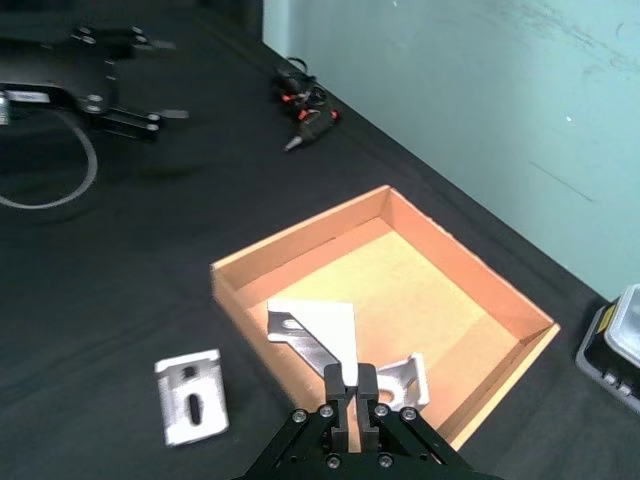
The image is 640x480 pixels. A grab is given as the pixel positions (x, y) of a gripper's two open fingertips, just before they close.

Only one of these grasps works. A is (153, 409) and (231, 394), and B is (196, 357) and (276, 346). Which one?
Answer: A

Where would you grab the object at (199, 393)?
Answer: [[147, 417], [238, 392]]

